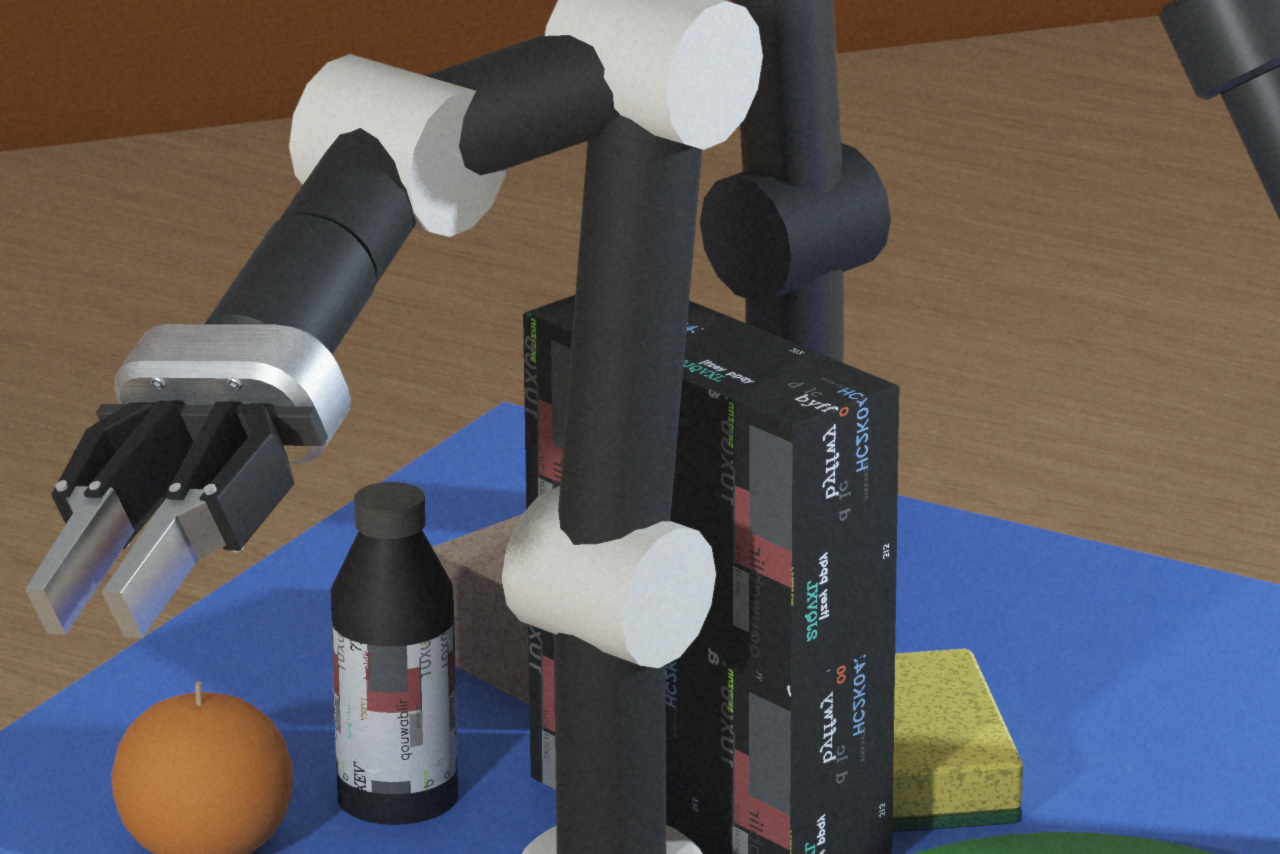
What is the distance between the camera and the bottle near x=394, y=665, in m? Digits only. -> 2.22
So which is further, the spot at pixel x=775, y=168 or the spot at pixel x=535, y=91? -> spot at pixel x=775, y=168
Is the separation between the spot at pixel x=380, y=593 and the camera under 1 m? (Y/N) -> N
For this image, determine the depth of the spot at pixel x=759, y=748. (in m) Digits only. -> 2.16
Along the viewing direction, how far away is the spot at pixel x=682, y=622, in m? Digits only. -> 2.09
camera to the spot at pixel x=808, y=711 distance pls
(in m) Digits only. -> 2.14
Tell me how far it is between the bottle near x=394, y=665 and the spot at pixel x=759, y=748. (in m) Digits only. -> 0.17
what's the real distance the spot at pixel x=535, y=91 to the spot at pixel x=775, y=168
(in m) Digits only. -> 0.42
